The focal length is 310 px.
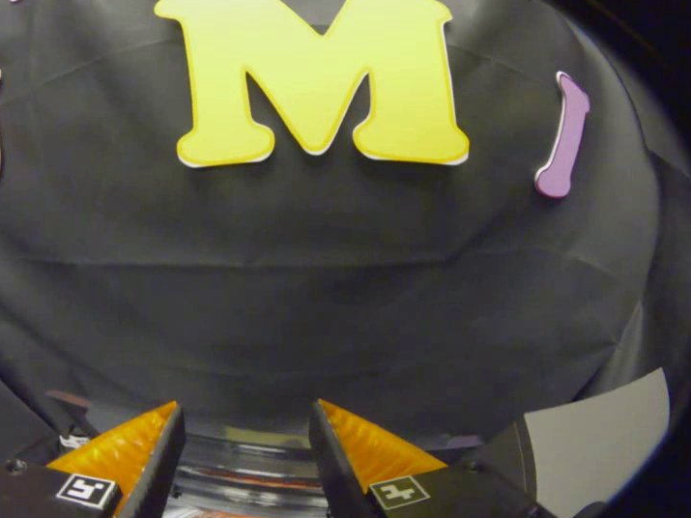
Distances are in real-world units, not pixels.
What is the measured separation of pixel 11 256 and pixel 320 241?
1.916ft

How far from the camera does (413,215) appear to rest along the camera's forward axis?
16.77 inches

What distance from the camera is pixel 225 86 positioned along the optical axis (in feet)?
0.939

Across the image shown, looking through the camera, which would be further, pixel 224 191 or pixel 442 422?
pixel 442 422

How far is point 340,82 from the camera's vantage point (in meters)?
0.307

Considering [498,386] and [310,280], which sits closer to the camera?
[310,280]

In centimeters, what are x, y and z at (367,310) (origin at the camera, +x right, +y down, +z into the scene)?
(3.9, 9.7, 51.6)

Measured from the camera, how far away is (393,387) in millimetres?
668

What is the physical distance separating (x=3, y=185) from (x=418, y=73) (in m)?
0.660

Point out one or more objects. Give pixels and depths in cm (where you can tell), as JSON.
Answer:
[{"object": "top-loading washing machine", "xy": [246, 470]}, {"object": "pale grey panel", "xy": [602, 441]}, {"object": "small square black-and-white marker", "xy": [84, 490], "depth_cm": 3.6}]

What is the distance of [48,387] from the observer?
1.633ft

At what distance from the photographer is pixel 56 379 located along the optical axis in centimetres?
50.5

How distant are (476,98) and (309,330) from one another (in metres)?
0.500

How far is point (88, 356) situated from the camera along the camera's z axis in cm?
49.1

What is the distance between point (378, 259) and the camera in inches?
18.07

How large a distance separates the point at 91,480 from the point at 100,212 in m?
0.437

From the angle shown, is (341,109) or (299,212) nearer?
(341,109)

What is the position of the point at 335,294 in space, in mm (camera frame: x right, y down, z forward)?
(-14, 62, 485)
